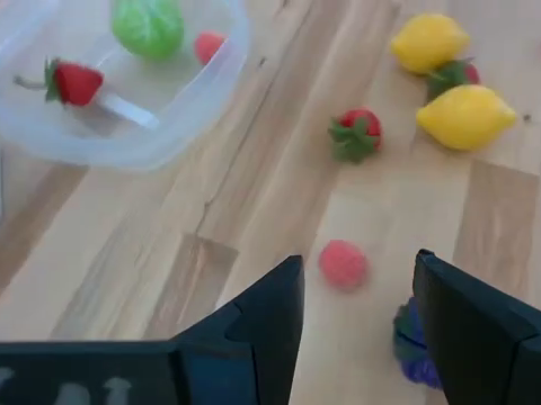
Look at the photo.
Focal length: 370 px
Could you tell me how far apart the strawberry at (355,129) and the tupperware at (37,32) really are? 10.1 inches
I'd like to know the width of the strawberry at (355,129). 1.3 inches
Looking at this photo, what's the depth of the strawberry at (355,129)? 9.4 inches
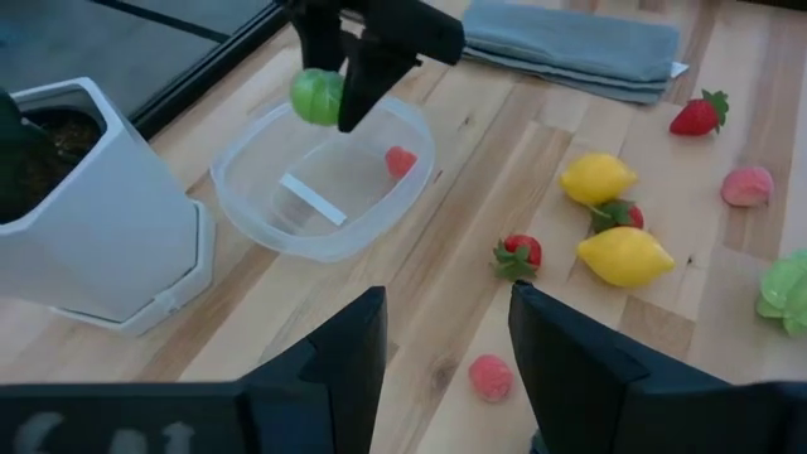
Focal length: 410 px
Could you tell me how far apart the strawberry at (701,117) and the produce at (623,254) really are? 7.2 inches
I'd like to know the width of the pink ball at (488,371). 1.2 inches
Looking at this photo, what's the depth of the white pot at (107,250)? 10.0 inches
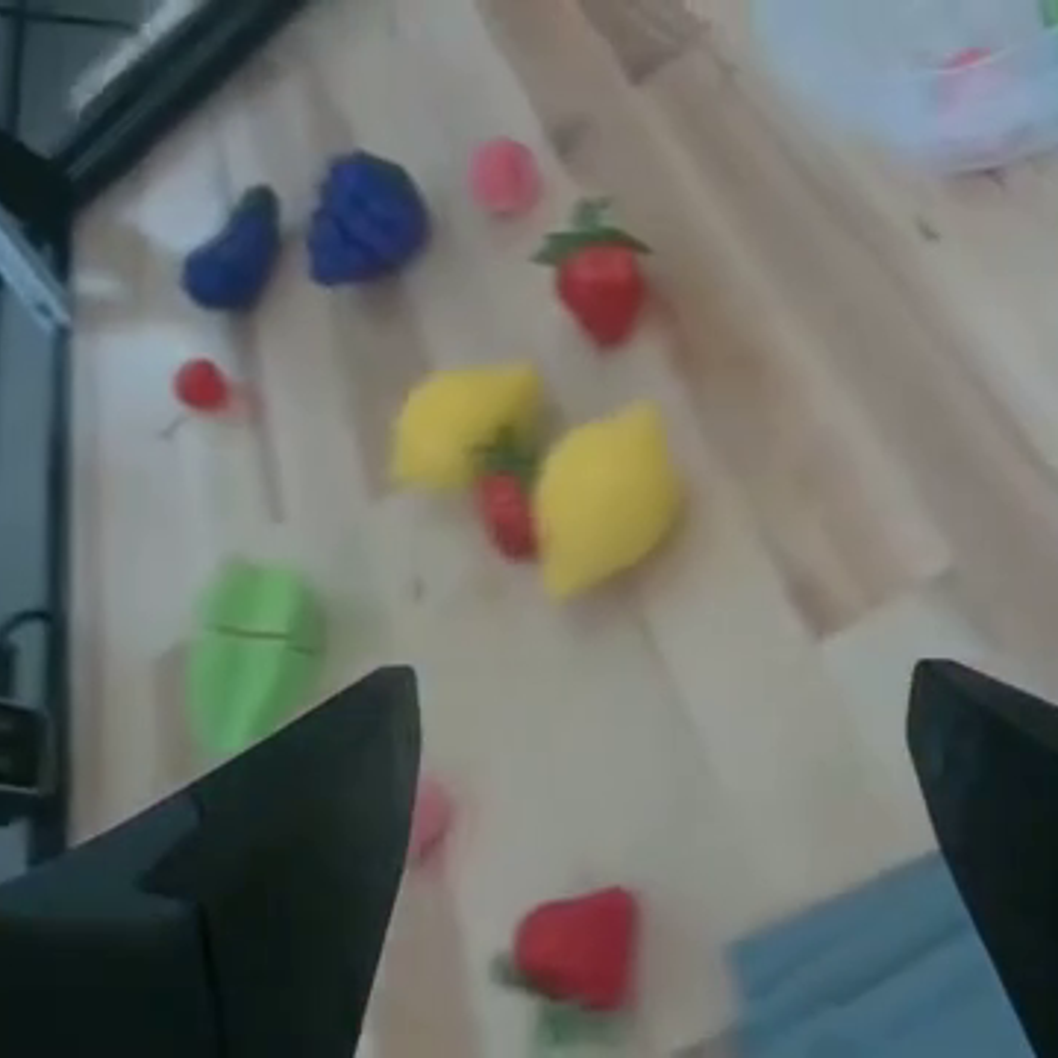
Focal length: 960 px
Could you tell me how far apart the green toy vegetable at (257,650) and the strawberry at (589,251) really are? 7.4 inches
I'd like to know the width of the yellow lemon at (609,495). 1.8 inches
Looking at this photo, what's the depth of the green toy vegetable at (257,650)? 13.7 inches
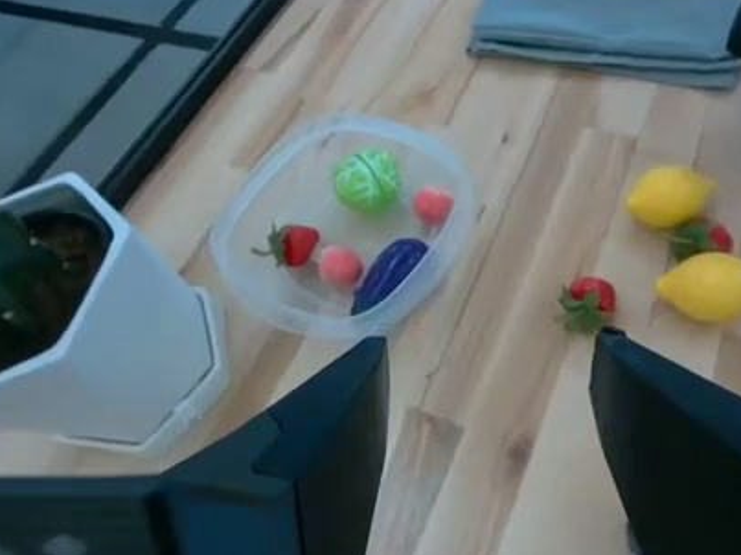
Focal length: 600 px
Could you tell me how far apart the green cabbage-like ball at (364,173) and the red strawberry at (291,241) really are? 2.9 inches
I'd like to know the width of the green cabbage-like ball at (364,173). 1.9 inches
Looking at this photo, what's the depth of the green cabbage-like ball at (364,173)? 17.1 inches
